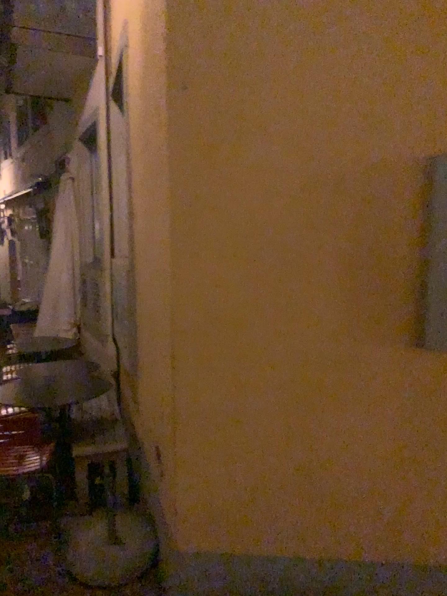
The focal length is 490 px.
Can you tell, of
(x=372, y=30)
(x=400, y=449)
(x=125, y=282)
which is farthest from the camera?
(x=125, y=282)

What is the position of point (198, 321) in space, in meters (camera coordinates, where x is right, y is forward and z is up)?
(-0.10, 1.95, -0.12)

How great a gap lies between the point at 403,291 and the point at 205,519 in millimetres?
1228

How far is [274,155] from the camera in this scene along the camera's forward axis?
1.84 m

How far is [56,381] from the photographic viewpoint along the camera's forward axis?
365cm

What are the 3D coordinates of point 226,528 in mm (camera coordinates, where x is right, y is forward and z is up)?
(14, 2051, -986)

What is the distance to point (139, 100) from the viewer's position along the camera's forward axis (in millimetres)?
2877

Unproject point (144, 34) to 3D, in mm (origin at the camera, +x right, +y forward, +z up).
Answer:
(-439, 2766, 1439)

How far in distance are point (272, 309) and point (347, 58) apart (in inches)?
37.6

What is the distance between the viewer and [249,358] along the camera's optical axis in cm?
195

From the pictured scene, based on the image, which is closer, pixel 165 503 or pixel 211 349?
pixel 211 349

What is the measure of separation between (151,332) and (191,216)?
3.81 ft

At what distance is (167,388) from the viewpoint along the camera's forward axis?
207 cm

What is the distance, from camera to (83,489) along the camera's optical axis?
3156 mm

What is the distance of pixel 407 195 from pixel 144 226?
160cm

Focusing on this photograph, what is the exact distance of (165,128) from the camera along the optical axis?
1.88m

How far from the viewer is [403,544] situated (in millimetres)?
1985

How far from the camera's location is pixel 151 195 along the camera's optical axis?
9.00 feet

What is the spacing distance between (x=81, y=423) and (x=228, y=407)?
197 cm

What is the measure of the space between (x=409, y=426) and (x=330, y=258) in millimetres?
727

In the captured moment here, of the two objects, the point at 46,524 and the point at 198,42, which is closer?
the point at 198,42

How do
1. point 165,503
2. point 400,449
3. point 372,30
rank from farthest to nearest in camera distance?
point 165,503 → point 400,449 → point 372,30

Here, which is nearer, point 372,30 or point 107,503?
point 372,30
